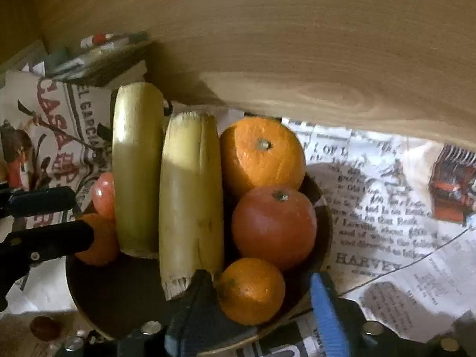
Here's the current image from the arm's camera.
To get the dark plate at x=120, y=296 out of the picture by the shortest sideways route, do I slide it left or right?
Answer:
left
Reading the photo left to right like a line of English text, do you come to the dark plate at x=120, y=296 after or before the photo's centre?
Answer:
before
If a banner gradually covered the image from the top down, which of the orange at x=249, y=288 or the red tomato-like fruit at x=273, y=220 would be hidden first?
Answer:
the red tomato-like fruit
